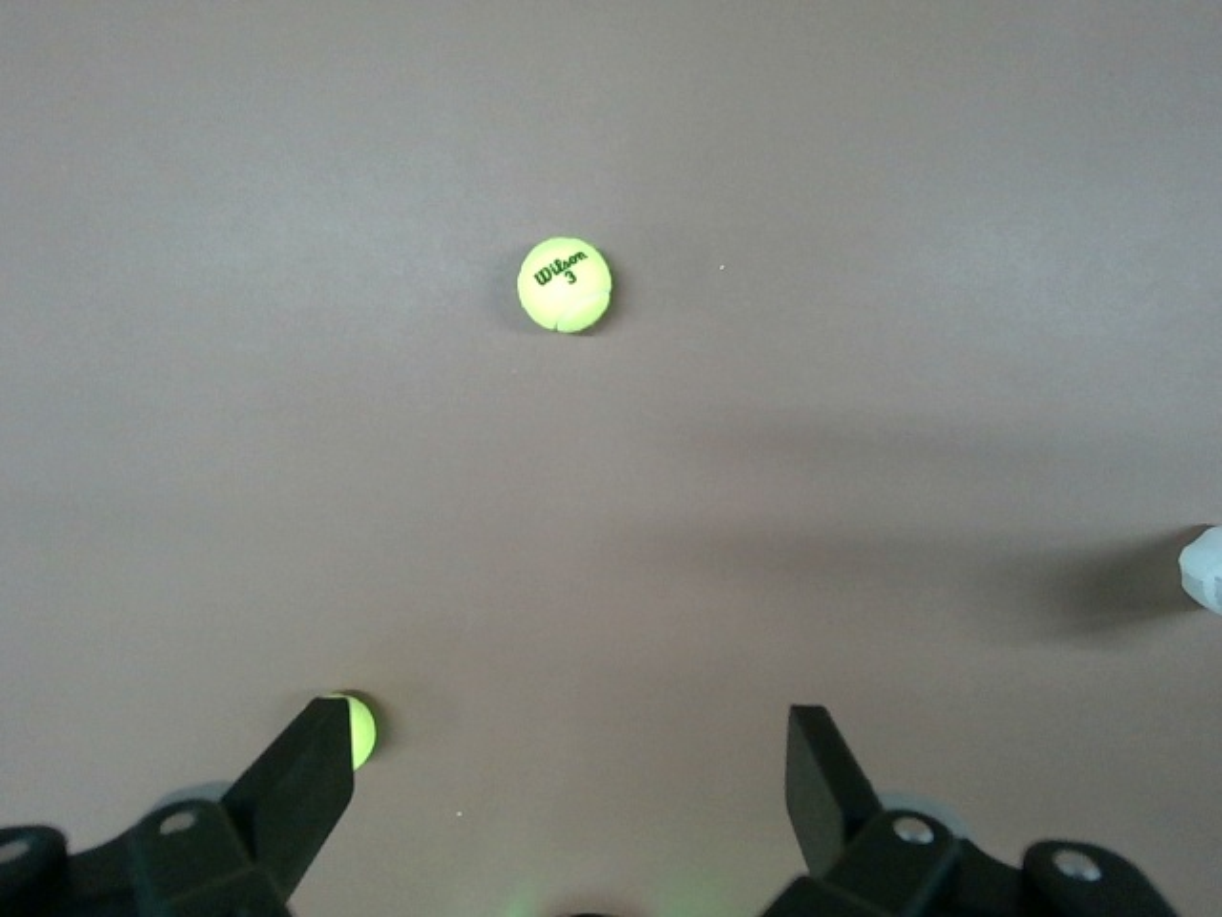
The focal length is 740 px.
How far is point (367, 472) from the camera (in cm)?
61.4
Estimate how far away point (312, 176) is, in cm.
57.2
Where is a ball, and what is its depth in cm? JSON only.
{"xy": [566, 276], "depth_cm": 52.5}
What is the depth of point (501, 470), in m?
0.613
